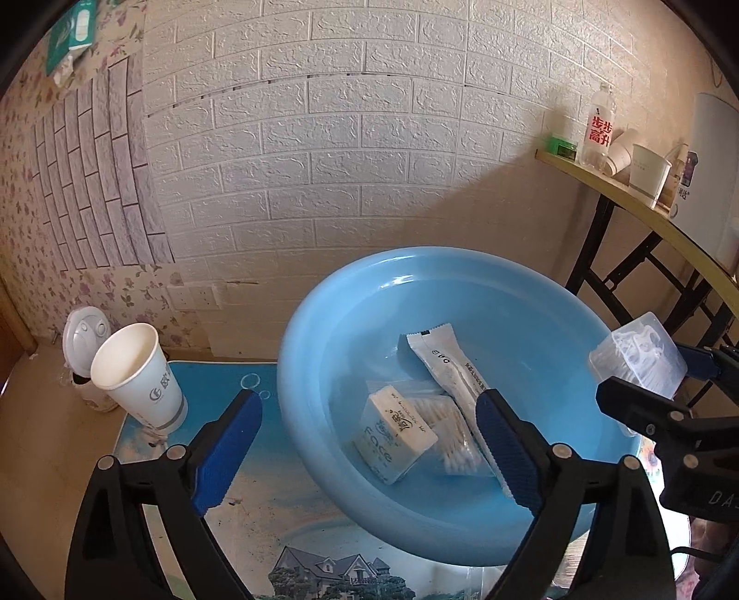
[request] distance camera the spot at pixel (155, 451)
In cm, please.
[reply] The depth is 17.8 cm.
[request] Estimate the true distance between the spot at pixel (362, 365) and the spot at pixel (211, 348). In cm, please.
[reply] Best guess: 80.7 cm.
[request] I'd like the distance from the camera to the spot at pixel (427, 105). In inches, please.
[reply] About 17.0 in from the camera.
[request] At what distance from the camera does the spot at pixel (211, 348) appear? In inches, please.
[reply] Around 33.3 in.
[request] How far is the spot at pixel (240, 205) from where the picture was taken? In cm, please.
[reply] The depth is 55.1 cm.
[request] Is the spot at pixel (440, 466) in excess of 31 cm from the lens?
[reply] no
